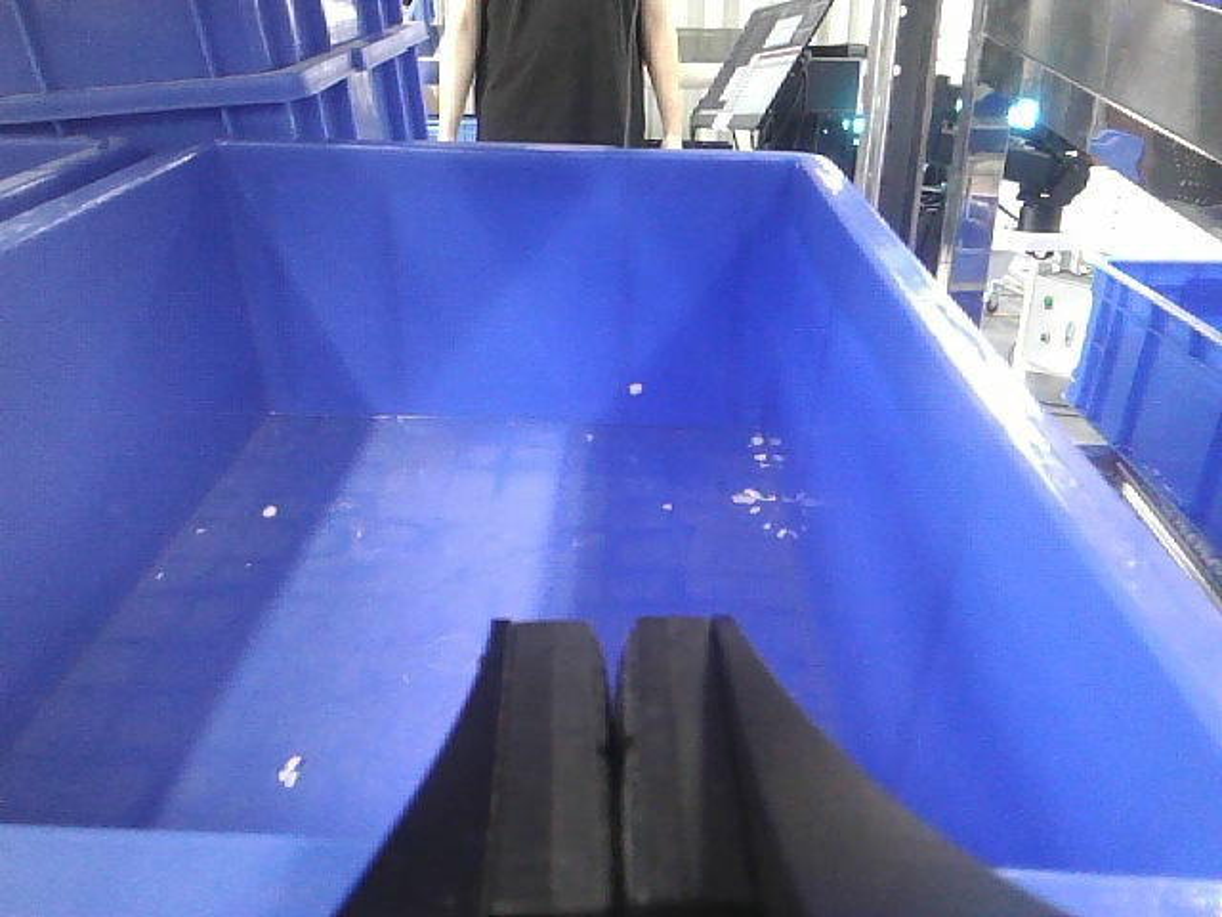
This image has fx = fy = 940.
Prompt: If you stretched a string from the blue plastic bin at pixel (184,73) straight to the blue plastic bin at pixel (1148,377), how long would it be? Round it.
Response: about 87cm

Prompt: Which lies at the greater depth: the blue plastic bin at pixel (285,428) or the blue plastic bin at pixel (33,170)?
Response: the blue plastic bin at pixel (285,428)

